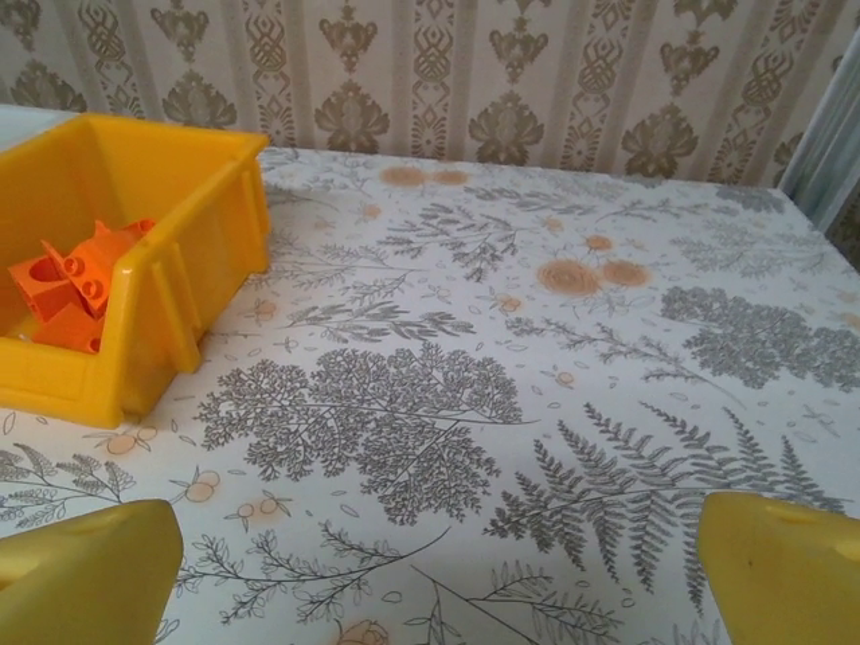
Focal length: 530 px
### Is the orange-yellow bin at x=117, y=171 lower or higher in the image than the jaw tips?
higher

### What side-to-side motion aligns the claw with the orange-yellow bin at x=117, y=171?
left: 19.5 cm

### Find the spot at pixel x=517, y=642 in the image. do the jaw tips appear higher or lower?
higher

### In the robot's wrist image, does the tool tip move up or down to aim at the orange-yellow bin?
up

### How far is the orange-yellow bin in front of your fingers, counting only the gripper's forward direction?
around 26.2 cm

